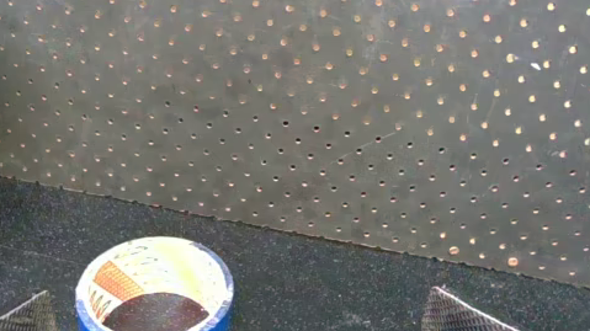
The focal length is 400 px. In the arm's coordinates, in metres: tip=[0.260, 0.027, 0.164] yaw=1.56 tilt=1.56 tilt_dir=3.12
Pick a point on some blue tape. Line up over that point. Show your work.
Blue tape: at (154, 314)
Where the gripper would land: below the image
Gap right in the image ≈ -0.043 m
Gap up in the image ≈ 0.121 m
Image right, in the arm's axes = (cos(yaw), sin(yaw)) = (cos(1.56), sin(1.56)) = (0.011, 1.000)
Image up, in the arm's axes = (-sin(yaw), cos(yaw)) = (-1.000, 0.011)
Move = gap right · image right + gap up · image up = -0.043 · (0.011, 1.000) + 0.121 · (-1.000, 0.011) = (-0.121, -0.042) m
Goal = tip + move = (0.260, 0.027) + (-0.121, -0.042) = (0.139, -0.015) m
Length of the move = √((-0.121)² + (-0.042)²) = 0.128 m
Already lined up (within 0.02 m)? 0.128 ≥ 0.02, so no
